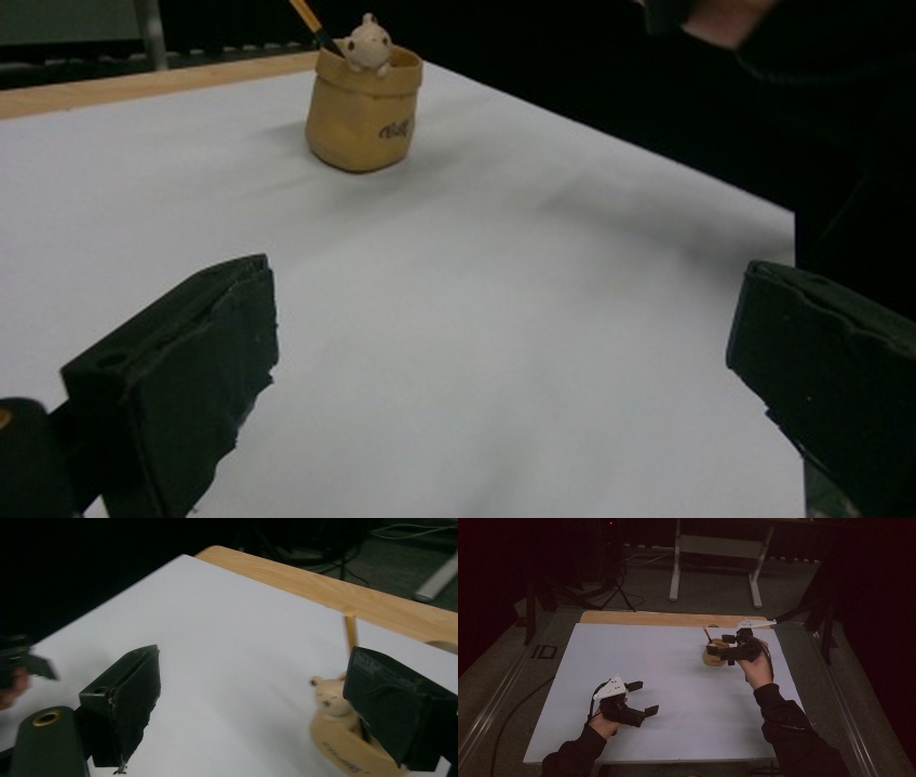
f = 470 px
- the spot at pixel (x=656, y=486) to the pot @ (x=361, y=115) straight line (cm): 28.0
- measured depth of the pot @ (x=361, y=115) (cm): 32.7
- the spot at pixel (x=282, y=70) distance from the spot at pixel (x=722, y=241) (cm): 49.2
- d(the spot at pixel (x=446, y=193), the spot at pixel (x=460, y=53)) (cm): 41.5
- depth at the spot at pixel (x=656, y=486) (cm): 19.8
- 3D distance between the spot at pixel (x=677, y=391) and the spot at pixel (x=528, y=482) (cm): 10.6
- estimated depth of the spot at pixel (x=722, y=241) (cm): 39.4
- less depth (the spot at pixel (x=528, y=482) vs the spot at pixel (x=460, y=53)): spot at pixel (x=528, y=482)
